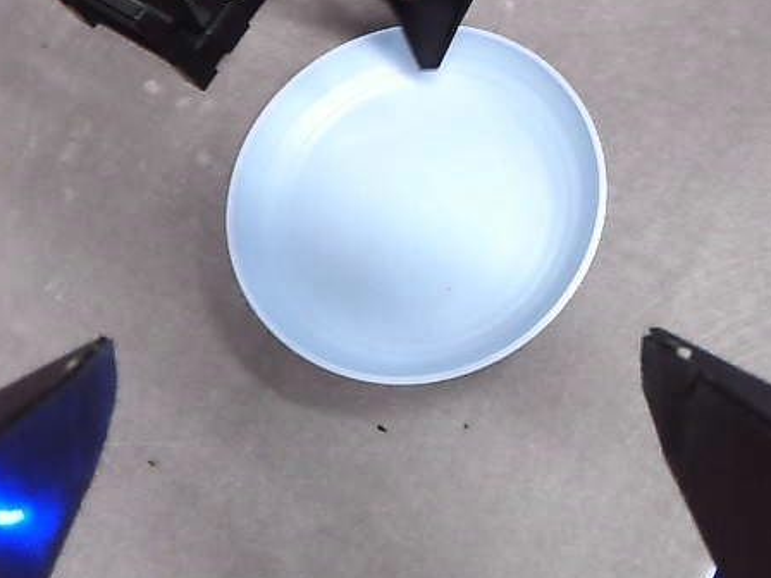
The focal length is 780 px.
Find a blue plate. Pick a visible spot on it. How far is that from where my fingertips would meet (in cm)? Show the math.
Where the fingertips would meet: at (381, 358), depth ~ 13.3 cm
Blue plate: at (415, 212), depth ~ 42.0 cm
Forward = object depth - fingertip depth = 42.0 - 13.3 = 28.7 cm
Right of the fingertips ~ 1.8 cm
Down from the fingertips ~ -2.0 cm
Straight-line distance = sqrt(forward**2 + right**2 + down**2) = sqrt(28.7**2 + 1.8**2 + (-2.0)**2) = 28.8 cm
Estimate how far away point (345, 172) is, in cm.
44.0
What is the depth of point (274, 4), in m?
0.51
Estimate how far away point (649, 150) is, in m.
0.40
